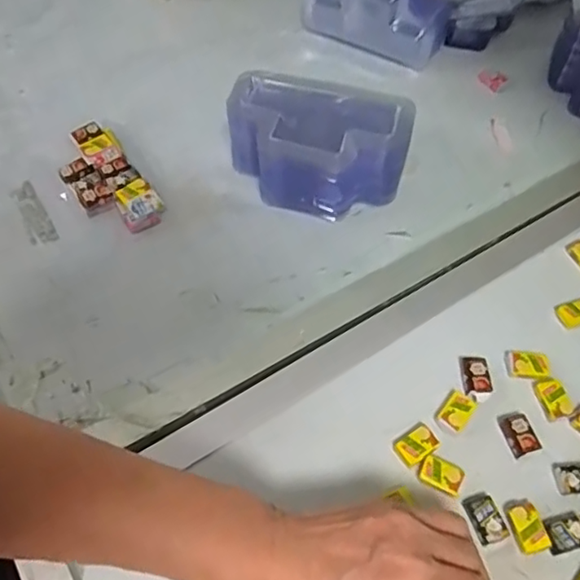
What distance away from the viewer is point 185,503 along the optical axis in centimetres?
28.1

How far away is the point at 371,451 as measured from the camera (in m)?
0.375

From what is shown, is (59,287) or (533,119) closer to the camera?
(59,287)

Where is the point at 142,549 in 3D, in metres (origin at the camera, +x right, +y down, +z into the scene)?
(-0.068, 0.120, 0.274)

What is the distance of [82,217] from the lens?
0.470 meters

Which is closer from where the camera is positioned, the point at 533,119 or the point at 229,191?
the point at 229,191

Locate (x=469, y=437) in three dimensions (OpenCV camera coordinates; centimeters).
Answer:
(11.4, 9.3, 37.7)

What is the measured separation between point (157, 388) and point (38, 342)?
0.095 metres

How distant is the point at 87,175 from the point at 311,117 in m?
0.185

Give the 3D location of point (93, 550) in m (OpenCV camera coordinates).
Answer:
(-0.090, 0.119, 0.271)

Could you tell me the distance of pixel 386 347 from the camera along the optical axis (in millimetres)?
417

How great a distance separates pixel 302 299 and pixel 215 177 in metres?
0.139

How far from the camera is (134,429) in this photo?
384 mm

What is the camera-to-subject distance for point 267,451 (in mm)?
378

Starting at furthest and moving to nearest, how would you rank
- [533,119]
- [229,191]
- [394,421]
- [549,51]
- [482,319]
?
[549,51] → [533,119] → [229,191] → [482,319] → [394,421]

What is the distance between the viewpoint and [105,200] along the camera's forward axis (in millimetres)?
471

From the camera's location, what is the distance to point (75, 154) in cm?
49.8

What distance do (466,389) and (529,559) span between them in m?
0.106

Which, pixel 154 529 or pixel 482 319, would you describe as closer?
pixel 154 529

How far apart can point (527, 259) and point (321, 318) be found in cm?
17.2

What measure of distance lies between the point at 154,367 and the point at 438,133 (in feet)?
1.063

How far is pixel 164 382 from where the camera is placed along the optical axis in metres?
0.403

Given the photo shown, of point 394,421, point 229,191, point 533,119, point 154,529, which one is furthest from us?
point 533,119
